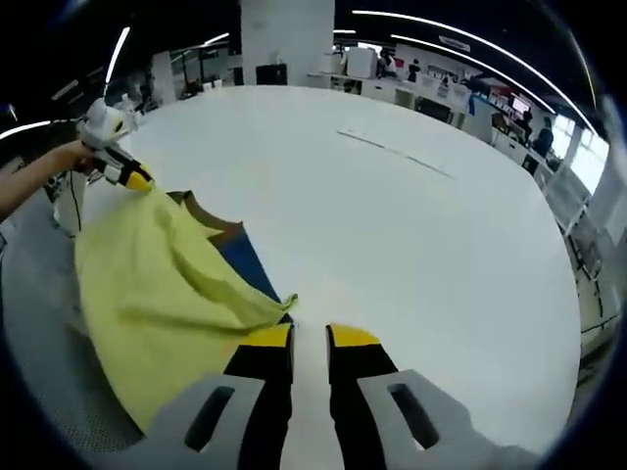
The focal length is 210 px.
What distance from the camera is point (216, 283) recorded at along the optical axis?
0.562 feet

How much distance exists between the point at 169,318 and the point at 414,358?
0.22 metres

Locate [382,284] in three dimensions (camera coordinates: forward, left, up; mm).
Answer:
(187, -69, -48)

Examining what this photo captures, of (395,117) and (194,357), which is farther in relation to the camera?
(395,117)

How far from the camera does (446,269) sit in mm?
196

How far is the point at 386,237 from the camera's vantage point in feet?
0.75

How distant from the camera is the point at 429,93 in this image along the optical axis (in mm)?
1490

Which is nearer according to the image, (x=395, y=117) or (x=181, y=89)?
(x=395, y=117)

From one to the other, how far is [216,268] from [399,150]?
416 mm

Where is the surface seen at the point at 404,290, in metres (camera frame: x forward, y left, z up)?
(0.182, -0.090, -0.054)

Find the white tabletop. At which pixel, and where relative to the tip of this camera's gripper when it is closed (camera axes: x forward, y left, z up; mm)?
(411, 235), offset (103, -111, 55)

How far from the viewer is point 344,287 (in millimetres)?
186

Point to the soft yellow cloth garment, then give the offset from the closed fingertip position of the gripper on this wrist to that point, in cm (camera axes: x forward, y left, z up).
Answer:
(147,294), offset (3.5, 18.5, -0.8)

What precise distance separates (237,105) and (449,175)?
77.6 cm

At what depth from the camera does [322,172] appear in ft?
1.03

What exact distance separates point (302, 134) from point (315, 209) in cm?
25.7

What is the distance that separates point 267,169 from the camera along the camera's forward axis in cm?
32.1

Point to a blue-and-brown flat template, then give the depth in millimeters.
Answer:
(245, 262), 195 millimeters

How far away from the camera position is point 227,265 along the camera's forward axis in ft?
0.63

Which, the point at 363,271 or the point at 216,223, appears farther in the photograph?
the point at 216,223
